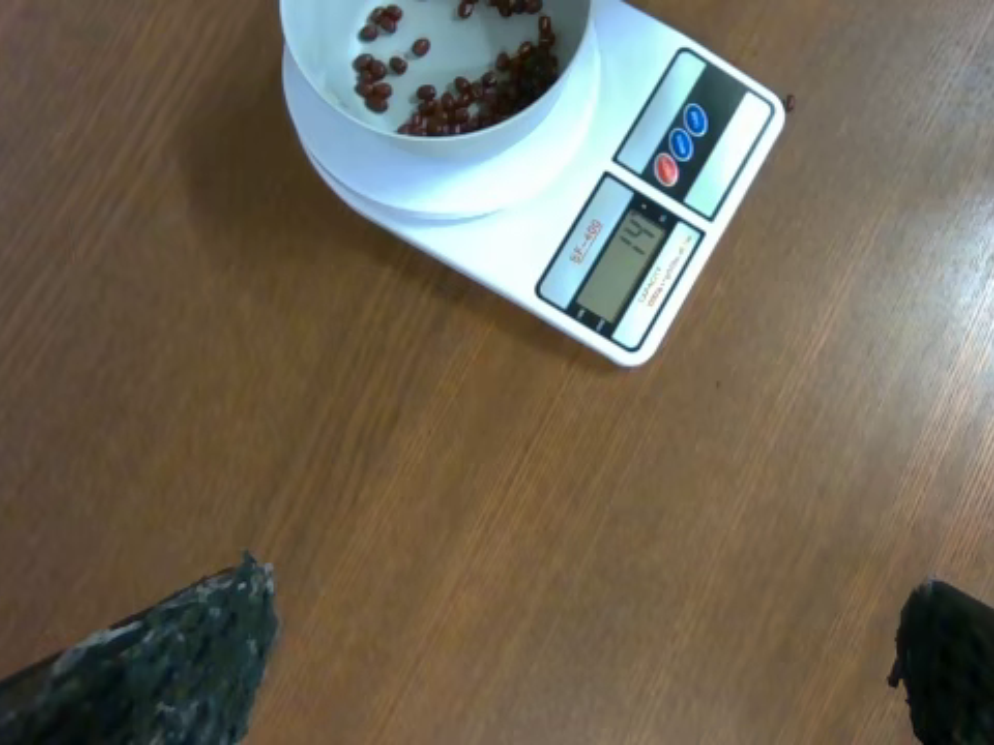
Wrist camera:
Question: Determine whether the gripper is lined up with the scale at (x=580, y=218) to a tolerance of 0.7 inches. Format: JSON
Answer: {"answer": true}

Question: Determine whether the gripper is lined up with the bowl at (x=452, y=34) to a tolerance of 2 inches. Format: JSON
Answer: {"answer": false}

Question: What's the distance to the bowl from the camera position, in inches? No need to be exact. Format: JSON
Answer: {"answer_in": 12}

